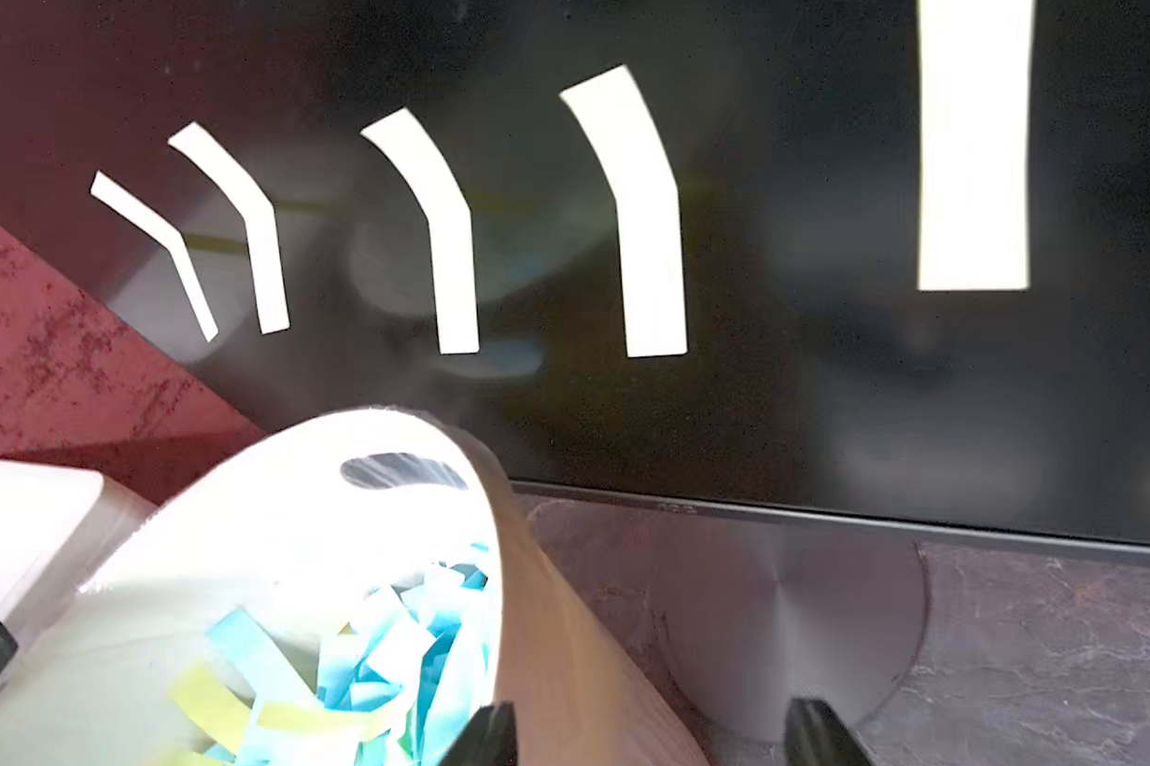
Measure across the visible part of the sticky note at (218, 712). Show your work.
Physical size ≈ 4.4 cm
Opposite edges: (181, 676), (242, 736)
Size in pixels = √((242 − 181)² + (736 − 676)²) = 86 px
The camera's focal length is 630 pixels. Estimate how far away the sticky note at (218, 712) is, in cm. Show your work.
Depth = focal length × physical size ÷ size in pixels = 630 × 4.4 ÷ 86 = 32.2 cm
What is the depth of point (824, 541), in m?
0.463
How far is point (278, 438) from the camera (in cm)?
30.4
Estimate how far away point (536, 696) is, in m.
0.194
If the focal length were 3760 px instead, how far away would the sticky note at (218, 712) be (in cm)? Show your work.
Depth = focal length × physical size ÷ size in pixels = 3760 × 4.4 ÷ 86 = 192.4 cm
